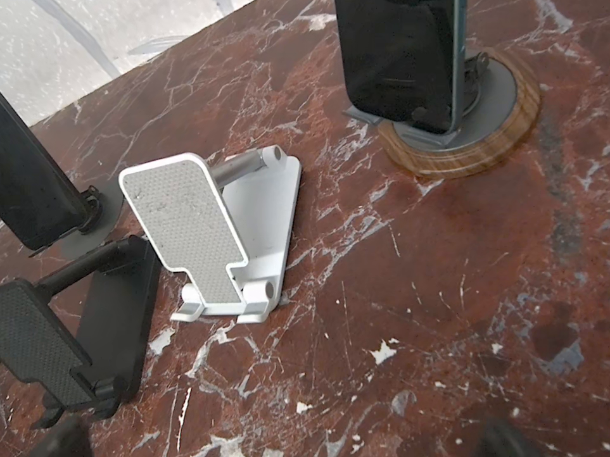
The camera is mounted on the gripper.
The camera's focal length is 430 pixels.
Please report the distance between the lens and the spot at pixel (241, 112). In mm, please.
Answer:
roughly 382 mm
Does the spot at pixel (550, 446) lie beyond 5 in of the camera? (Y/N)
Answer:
Y
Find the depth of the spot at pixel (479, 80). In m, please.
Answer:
roughly 0.257 m
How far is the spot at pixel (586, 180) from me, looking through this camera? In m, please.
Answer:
roughly 0.217 m
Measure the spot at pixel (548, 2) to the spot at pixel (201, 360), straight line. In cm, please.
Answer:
roughly 31.0 cm
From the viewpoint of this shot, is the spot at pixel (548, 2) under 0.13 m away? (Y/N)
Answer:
N
